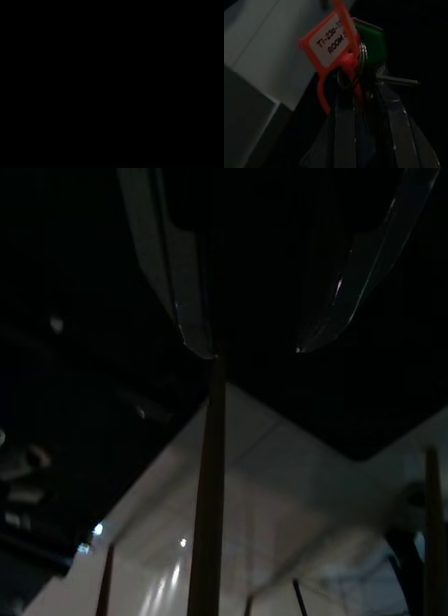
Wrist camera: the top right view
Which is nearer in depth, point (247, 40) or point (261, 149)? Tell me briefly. Of point (247, 40) and point (261, 149), the one in front from the camera's view is point (261, 149).
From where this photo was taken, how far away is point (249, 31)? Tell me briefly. From the viewpoint of this photo, point (249, 31) is 1.081 metres away.
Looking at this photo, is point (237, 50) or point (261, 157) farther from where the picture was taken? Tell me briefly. When point (237, 50) and point (261, 157) are compared by camera distance, the farther is point (237, 50).
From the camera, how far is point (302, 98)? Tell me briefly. The distance from the camera to point (302, 98) is 0.927 metres.
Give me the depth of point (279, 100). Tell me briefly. From where the picture was taken, point (279, 100) is about 0.938 metres away.
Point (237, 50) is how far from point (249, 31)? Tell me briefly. The actual distance between point (249, 31) and point (237, 50) is close to 0.090 metres.
